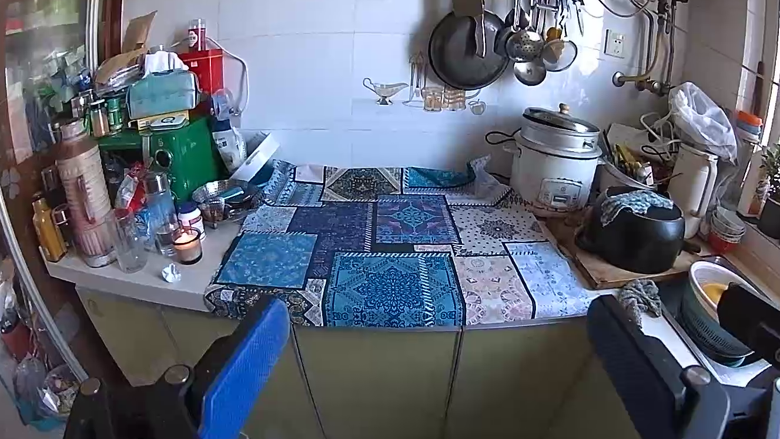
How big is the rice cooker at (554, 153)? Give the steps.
Physical size ≈ 26.4 cm
Edges: (550, 110), (560, 214)
Size in the image = √((560 - 550)² + (214 - 110)²) = 104 px
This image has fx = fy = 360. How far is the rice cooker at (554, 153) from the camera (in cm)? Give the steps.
Depth = focal length · physical size / size in the image = 360 · 26.4 / 104 = 91.4 cm
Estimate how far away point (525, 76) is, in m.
0.914
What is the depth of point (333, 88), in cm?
92.7
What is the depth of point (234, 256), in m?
0.649
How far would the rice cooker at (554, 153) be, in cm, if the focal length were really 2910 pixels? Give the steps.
Depth = focal length · physical size / size in the image = 2910 · 26.4 / 104 = 738.7 cm
